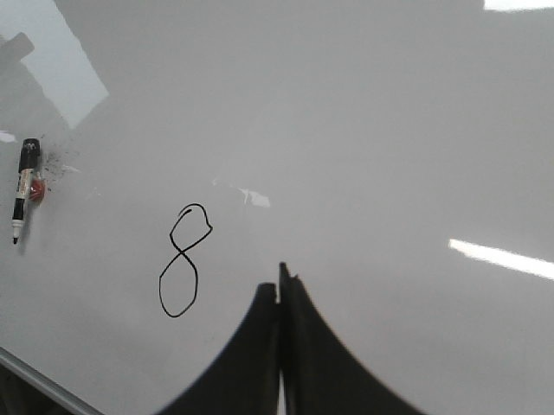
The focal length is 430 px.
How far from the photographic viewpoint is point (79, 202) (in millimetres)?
551

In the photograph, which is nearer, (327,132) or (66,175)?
(327,132)

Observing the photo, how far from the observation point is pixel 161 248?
0.483m

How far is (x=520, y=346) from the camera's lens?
318 millimetres

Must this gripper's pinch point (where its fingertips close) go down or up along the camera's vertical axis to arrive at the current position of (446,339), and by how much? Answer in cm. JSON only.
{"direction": "down", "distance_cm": 8.0}

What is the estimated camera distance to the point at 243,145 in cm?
46.4

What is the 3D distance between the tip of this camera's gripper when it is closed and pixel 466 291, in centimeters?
27.3

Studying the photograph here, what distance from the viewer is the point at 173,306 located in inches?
18.20

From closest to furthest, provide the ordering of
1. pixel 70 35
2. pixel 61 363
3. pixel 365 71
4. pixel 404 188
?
pixel 404 188 → pixel 365 71 → pixel 61 363 → pixel 70 35

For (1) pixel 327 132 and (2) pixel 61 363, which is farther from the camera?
(2) pixel 61 363

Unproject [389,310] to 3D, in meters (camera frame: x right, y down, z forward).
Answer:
(0.098, 0.096, 0.364)

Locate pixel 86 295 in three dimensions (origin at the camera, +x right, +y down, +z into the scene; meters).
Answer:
(-0.228, 0.119, 0.521)

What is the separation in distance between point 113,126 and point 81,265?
179 millimetres

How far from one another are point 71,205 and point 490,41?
0.508 m

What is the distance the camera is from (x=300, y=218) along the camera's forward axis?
1.372 ft

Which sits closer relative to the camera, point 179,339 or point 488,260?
point 488,260

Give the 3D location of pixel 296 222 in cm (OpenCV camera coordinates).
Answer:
(2.2, 2.5, 41.9)

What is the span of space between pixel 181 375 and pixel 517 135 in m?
0.387

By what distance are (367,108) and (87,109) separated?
0.376 meters

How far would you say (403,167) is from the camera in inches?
15.13

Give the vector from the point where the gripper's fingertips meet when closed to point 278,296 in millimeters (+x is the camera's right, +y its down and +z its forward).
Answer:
(-2, -6, -5)

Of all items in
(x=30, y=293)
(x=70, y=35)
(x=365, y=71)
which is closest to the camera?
(x=365, y=71)

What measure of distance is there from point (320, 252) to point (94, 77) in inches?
15.63

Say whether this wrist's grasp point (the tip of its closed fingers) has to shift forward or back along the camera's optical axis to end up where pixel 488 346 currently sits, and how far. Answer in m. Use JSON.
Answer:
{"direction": "forward", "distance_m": 0.210}

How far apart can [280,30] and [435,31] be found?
16.4 centimetres

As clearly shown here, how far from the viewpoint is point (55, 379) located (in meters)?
0.523

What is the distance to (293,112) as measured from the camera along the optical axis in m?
0.445
